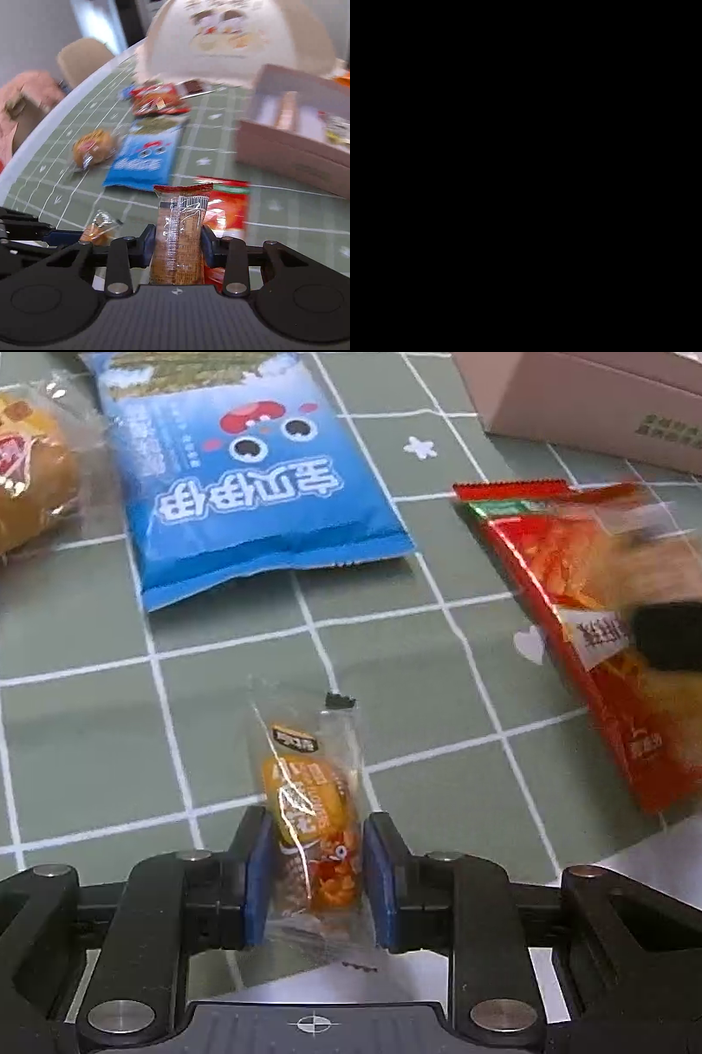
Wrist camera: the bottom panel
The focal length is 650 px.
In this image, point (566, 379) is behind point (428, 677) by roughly 0.040 m.
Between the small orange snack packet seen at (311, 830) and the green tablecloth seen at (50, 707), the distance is 0.089 m.
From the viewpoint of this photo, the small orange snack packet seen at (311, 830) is 0.139 m away.
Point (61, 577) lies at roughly 0.194 m from the camera.
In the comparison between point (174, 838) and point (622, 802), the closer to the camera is point (174, 838).
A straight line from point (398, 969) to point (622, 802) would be 0.095 m long.
